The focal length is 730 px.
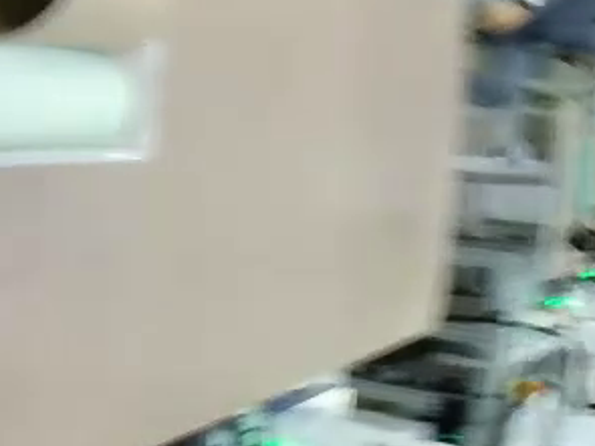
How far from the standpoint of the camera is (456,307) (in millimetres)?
2604

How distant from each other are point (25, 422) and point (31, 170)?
18.4cm

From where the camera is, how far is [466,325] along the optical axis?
8.000ft

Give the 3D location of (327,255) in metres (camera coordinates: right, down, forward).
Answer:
(0.036, 0.038, 0.864)

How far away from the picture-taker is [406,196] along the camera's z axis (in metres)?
1.046

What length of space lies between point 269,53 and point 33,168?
0.995ft

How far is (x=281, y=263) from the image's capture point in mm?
777

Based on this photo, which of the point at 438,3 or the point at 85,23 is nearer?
the point at 85,23

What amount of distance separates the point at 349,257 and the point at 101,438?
0.433 metres

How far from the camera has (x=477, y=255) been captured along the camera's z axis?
2.673 metres

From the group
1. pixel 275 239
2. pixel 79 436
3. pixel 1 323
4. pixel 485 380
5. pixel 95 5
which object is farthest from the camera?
pixel 485 380

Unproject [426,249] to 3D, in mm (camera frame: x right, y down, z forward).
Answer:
(204, 39, 1145)

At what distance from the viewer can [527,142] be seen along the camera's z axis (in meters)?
2.835

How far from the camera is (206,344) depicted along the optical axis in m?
0.679

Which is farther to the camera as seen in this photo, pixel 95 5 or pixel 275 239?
pixel 275 239

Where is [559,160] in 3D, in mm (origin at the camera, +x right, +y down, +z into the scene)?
(777, -198, 2081)

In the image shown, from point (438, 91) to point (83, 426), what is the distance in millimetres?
790

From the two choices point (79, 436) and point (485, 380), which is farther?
point (485, 380)

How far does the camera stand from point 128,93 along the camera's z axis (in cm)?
47.1

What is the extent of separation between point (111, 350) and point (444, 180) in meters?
0.742

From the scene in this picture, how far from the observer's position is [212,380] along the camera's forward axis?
0.693m

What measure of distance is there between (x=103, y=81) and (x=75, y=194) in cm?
11.4

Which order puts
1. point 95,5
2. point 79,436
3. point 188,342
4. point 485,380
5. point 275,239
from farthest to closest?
point 485,380
point 275,239
point 188,342
point 79,436
point 95,5
